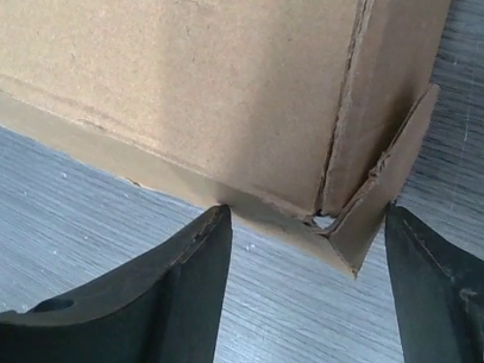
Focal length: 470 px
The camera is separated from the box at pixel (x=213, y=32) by 12.1cm.
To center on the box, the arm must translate left.
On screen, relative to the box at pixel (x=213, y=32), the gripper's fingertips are lower.
